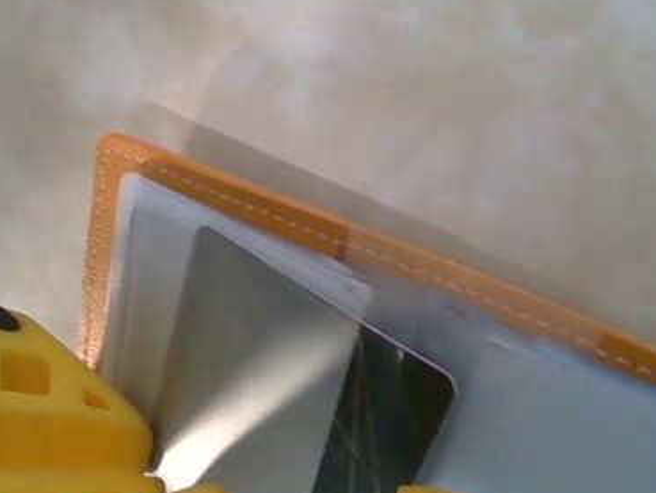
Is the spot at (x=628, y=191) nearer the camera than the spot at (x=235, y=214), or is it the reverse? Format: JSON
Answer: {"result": "spot at (x=628, y=191)"}
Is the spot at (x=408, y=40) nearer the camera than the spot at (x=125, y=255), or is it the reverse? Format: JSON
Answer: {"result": "spot at (x=408, y=40)"}
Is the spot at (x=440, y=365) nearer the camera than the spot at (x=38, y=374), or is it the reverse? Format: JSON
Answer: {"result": "spot at (x=440, y=365)"}
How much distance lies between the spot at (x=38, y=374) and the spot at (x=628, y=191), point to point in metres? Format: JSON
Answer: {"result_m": 0.11}
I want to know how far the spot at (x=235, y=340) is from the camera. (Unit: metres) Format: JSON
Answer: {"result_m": 0.13}
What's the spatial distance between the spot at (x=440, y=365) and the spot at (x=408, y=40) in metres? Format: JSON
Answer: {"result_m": 0.05}
